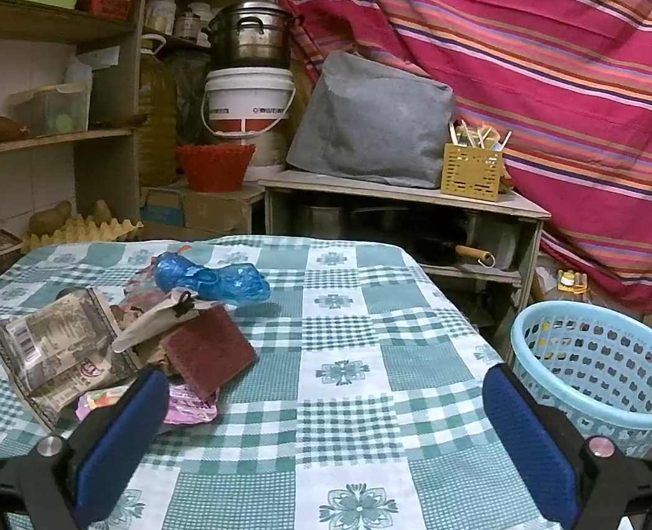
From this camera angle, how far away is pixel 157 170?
3.467ft

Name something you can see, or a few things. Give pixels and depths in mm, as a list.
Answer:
- striped red cloth [508, 35]: 1015 mm
- light blue basket [601, 375]: 423 mm

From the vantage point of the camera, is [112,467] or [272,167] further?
[272,167]

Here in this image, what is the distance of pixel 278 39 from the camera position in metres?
1.061

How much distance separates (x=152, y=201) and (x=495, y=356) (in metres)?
0.932

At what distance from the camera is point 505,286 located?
1.033 metres

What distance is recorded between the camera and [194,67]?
1181 millimetres

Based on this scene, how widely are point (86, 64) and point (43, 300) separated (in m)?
0.789

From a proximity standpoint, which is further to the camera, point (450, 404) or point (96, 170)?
point (96, 170)

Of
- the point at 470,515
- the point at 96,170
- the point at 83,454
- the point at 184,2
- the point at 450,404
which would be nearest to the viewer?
the point at 83,454

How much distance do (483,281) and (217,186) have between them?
86.9 centimetres

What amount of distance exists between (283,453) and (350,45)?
128.5 centimetres

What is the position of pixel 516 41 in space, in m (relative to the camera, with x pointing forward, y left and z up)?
(1.014, -0.654, 0.759)

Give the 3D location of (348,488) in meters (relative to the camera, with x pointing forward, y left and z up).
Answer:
(0.217, -0.015, -0.145)

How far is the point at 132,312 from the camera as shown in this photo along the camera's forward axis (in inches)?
13.81

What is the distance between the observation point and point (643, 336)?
372 millimetres

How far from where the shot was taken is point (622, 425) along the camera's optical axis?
0.227m

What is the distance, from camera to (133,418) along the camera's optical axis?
8.4 cm
